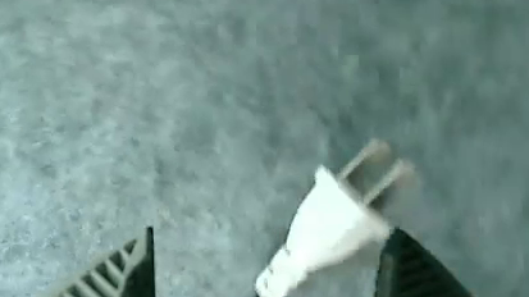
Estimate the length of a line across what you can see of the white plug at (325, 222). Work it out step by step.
True size ≈ 2.1 cm
Opposite edges: (298, 208), (366, 245)
Apparent size = sqrt((366 - 298)^2 + (245 - 208)^2) = 77 px
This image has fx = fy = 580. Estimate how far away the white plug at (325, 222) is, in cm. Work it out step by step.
Depth = focal length * true size / apparent size = 580 * 2.1 / 77 = 15.8 cm
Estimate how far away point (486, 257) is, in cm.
16.6
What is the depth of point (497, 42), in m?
0.155
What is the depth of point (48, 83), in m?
0.167
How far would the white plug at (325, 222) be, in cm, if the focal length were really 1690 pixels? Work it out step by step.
Depth = focal length * true size / apparent size = 1690 * 2.1 / 77 = 46.1 cm
